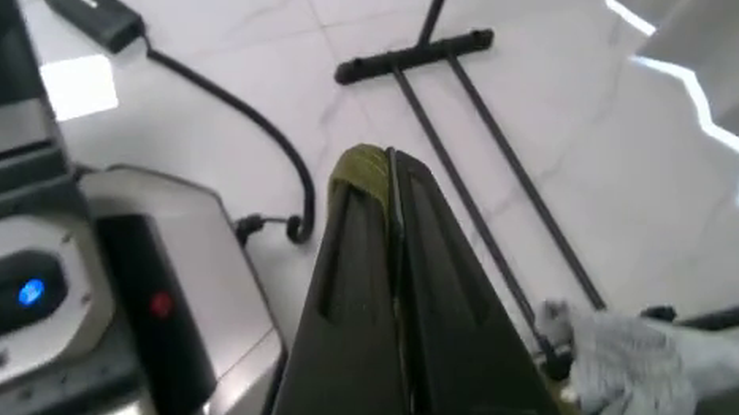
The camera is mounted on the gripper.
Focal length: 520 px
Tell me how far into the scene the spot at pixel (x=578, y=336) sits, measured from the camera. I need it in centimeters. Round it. Approximately 54 cm.
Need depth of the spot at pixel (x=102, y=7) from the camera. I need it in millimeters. Around 1036 mm.
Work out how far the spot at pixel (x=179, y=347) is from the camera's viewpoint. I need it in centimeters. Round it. That's 63 cm.
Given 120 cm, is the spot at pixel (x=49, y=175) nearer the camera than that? yes
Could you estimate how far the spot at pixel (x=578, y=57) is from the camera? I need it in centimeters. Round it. It's 129 cm away.
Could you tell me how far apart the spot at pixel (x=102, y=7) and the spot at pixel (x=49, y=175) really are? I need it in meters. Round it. My estimate is 0.74 m.
